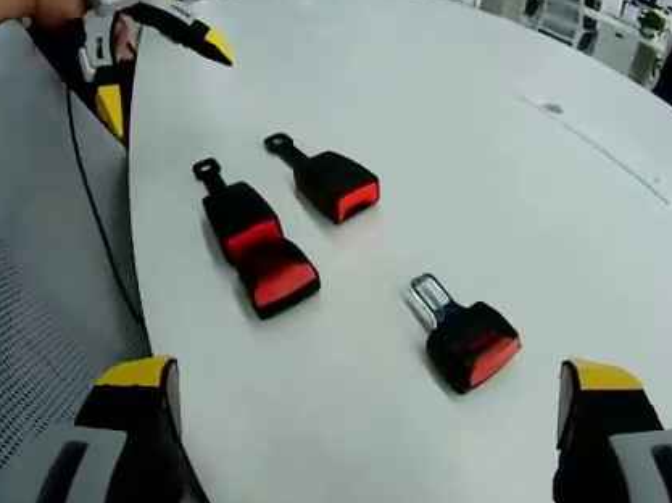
the surface at (332,402) or the surface at (252,0) in front: surface at (332,402)
which farther the surface at (469,237) vs the surface at (390,108): surface at (390,108)
the surface at (142,349) / the surface at (390,108) distance (metres): 0.416
3D distance between the surface at (252,0) and the surface at (418,110) (metres): 1.053
the surface at (418,110) range from camera (metres): 0.442
distance from camera to the surface at (142,349) (metres): 0.231
the surface at (202,212) distance from lens (metres): 0.310
straight-line distance the surface at (332,402) to the surface at (469,237) (metres): 0.183
